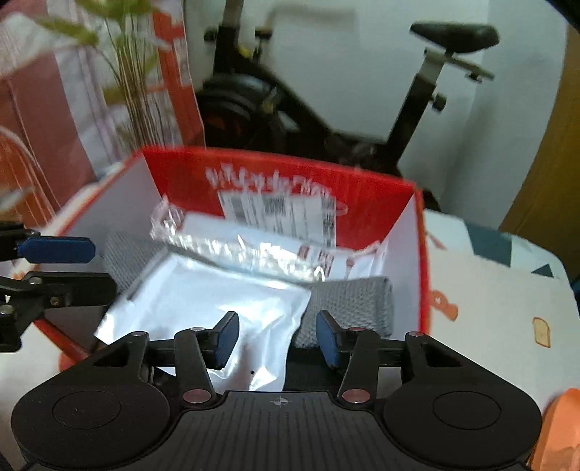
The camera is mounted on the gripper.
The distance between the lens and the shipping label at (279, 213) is 279 millimetres.
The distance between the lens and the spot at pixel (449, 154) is 877 millimetres.
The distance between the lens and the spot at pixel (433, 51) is 452 millimetres.
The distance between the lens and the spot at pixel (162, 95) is 567 millimetres.
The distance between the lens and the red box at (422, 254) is 166 millimetres.
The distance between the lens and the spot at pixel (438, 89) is 716 millimetres.
